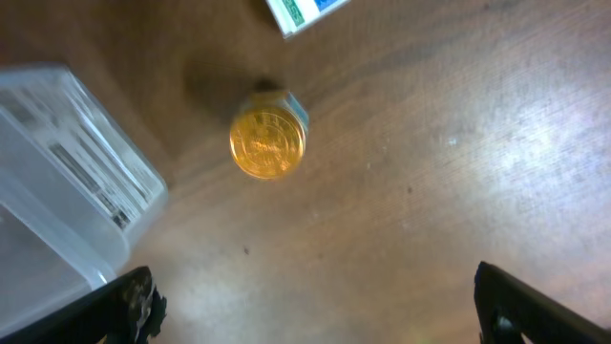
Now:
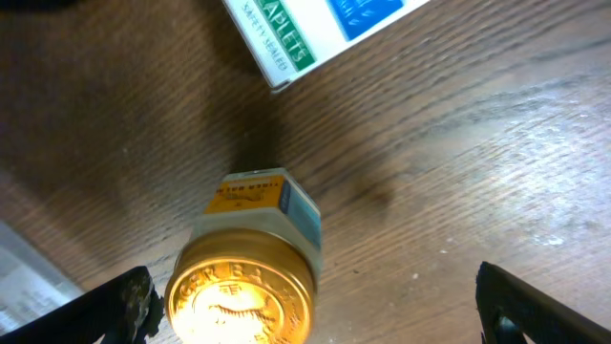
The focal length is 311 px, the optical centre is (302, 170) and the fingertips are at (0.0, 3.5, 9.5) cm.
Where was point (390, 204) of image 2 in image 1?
[350, 115]
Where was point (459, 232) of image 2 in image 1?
[393, 135]
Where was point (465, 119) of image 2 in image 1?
[391, 62]
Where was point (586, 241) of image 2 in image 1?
[470, 142]
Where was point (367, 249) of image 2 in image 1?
[337, 146]
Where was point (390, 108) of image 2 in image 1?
[349, 53]
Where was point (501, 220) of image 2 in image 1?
[417, 127]
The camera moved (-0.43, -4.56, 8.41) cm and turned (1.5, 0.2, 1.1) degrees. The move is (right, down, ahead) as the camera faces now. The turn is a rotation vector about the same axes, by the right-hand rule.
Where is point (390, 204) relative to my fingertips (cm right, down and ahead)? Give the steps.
Same point in image 1: (350, 115)
Lens distortion: small
Without the rotation = (350, 115) rotated by (-1.5, -0.2, -1.1) degrees = (348, 122)
Disparity in y = 122 - 204 = -82 px
Pixels from centre = 122 - 170 = -48 px
Depth = (focal length * move down - pixels from centre * move ahead) / disparity = (311 * (-4.56) - (-48) * 8.41) / (-82) = (-1418.16 - (-403.68)) / (-82) = -1014.48 / (-82) = 12.4 cm
Right of the camera = (x - centre x) * depth / focal length = (390 - 302) * 12.4 / 311 = 3.5 cm
Down from the camera = (y - centre y) * depth / focal length = (204 - 170) * 12.4 / 311 = 1.4 cm
Offset = (right, down, depth) - fingertips = (3.5, 1.4, 12.4) - (0.0, 3.5, 9.5) = (3.5, -2.1, 2.9) cm
Between the fingers? no
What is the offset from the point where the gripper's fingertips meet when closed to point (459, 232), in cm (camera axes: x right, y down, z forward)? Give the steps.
Same point in image 1: (393, 135)
Lens distortion: small
Without the rotation = (393, 135) rotated by (-1.5, -0.2, -1.1) degrees = (391, 142)
Disparity in y = 142 - 232 = -90 px
Pixels from centre = 142 - 170 = -28 px
Depth = (focal length * move down - pixels from centre * move ahead) / disparity = (311 * (-4.56) - (-28) * 8.41) / (-90) = (-1418.16 - (-235.48)) / (-90) = -1182.68 / (-90) = 13.1 cm
Right of the camera = (x - centre x) * depth / focal length = (459 - 302) * 13.1 / 311 = 6.6 cm
Down from the camera = (y - centre y) * depth / focal length = (232 - 170) * 13.1 / 311 = 2.6 cm
Offset = (right, down, depth) - fingertips = (6.6, 2.6, 13.1) - (0.0, 3.5, 9.5) = (6.6, -0.9, 3.6) cm
Between the fingers? no
